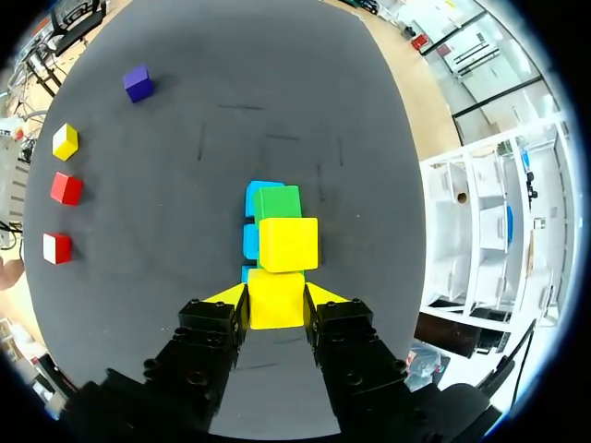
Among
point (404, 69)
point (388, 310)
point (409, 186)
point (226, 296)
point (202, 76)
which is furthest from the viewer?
point (404, 69)

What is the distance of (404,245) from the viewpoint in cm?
24.9

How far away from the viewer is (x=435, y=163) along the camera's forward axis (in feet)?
3.536

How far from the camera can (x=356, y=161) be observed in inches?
9.23

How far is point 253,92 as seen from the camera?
0.202 m

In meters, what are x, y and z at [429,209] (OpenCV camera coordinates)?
(1.073, -0.043, 1.132)

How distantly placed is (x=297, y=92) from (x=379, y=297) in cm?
29.7

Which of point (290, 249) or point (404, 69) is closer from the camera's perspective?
point (290, 249)

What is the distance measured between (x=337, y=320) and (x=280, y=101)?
232 mm

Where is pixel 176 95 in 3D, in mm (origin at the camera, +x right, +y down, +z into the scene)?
(-125, -141, 174)

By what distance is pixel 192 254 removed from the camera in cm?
17.0

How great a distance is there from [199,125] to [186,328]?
19.1 centimetres

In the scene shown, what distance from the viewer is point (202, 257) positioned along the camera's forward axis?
6.80 inches

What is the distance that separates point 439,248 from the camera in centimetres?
110.2

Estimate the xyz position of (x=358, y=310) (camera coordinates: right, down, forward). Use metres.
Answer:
(0.034, 0.043, 0.075)

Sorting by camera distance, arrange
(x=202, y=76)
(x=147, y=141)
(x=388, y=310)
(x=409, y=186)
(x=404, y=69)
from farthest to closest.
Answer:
(x=404, y=69) > (x=409, y=186) > (x=388, y=310) > (x=202, y=76) > (x=147, y=141)

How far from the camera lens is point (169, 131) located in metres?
0.170

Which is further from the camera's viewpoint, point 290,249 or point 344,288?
point 344,288

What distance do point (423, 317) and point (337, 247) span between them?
1.686m

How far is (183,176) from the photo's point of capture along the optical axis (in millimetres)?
173

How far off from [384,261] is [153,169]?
11.82 inches

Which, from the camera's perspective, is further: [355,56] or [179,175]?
[355,56]

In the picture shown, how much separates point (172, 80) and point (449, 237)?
5.887ft
